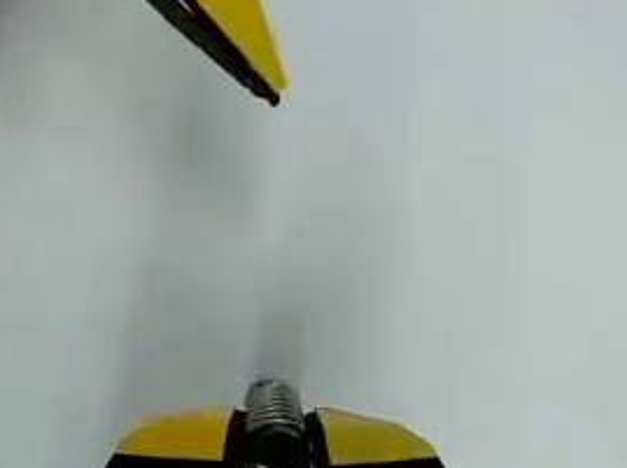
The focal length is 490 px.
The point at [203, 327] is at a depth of 6.0in.
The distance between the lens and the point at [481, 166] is 7.1in.
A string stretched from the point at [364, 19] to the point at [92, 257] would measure 5.5in.
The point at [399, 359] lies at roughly 6.2in from the camera.
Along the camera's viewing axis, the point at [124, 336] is 5.8in out.
